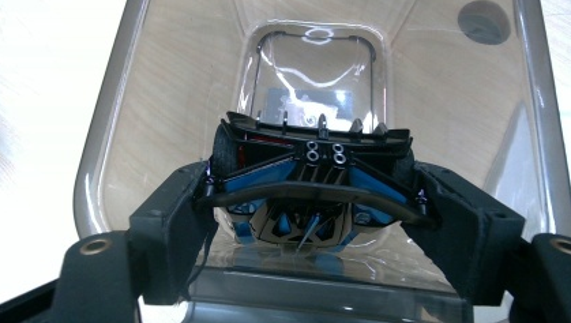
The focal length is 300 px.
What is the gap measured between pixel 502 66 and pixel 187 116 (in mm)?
276

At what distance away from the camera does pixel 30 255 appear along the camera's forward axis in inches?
8.67

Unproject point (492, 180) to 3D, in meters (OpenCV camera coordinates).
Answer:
(0.158, 0.014, 0.224)

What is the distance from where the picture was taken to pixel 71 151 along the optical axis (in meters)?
0.24

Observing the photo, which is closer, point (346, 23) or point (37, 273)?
point (37, 273)

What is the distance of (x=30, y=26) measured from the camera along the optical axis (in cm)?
28.0

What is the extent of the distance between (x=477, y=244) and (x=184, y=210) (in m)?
0.07

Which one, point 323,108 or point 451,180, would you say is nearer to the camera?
point 451,180

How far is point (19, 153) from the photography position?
0.24 m

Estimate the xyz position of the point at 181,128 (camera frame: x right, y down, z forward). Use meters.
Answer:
(-0.086, -0.027, 0.246)

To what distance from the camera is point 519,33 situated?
0.12 metres

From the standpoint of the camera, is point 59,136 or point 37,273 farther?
point 59,136

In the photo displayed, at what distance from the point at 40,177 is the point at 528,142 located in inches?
15.32

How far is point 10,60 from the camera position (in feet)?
0.89

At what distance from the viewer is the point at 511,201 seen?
217mm

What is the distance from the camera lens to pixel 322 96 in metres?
0.25

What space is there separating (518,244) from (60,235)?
278 millimetres

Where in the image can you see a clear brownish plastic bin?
[112, 120]
